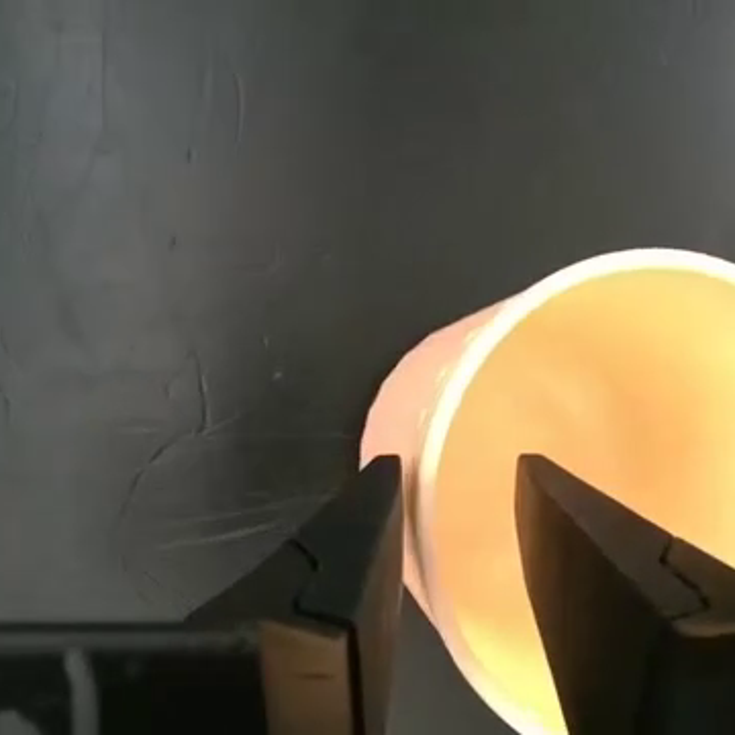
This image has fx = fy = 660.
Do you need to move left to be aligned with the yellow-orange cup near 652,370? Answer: nope
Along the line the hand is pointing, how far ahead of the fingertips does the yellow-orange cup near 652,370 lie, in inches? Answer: That'd be 1.5 inches.
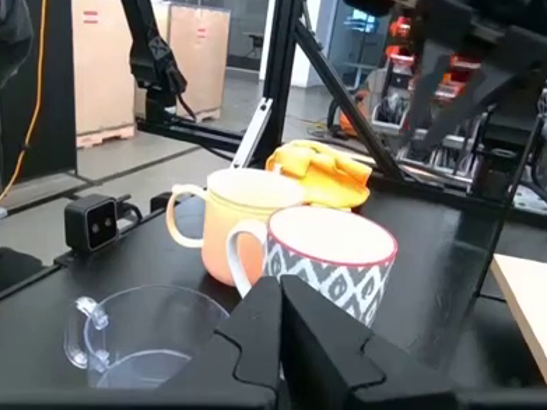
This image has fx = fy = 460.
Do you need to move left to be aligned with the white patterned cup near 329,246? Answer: nope
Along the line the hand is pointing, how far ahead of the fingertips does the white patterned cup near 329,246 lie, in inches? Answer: That'd be 6.2 inches.
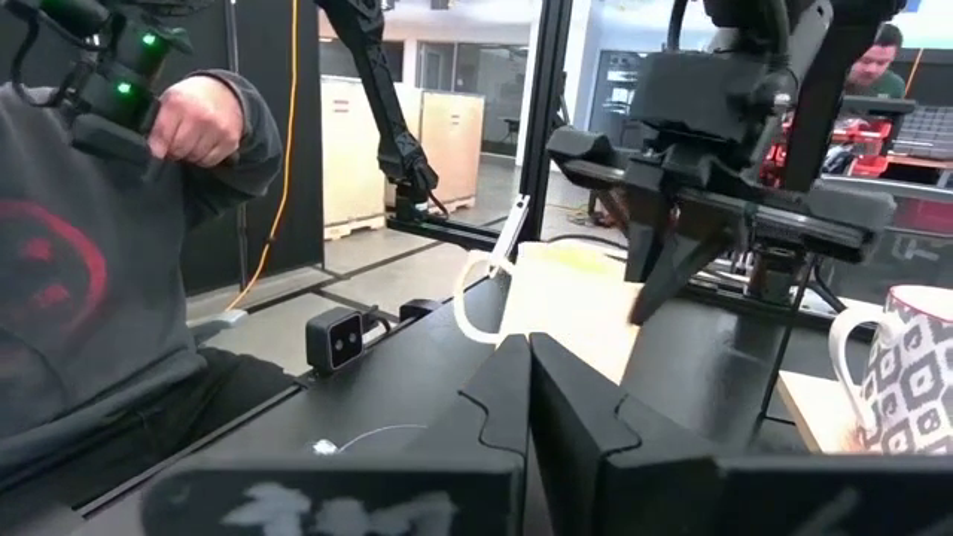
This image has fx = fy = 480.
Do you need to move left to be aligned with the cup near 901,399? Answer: nope
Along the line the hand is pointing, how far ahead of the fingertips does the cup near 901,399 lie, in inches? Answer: That'd be 5.9 inches.
